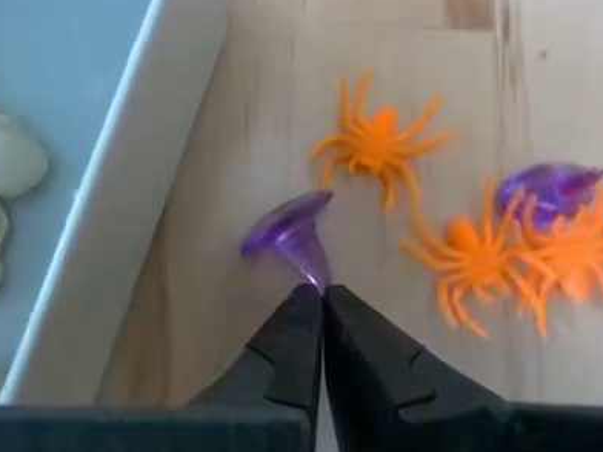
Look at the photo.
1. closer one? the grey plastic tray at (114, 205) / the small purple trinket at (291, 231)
It looks like the grey plastic tray is nearer.
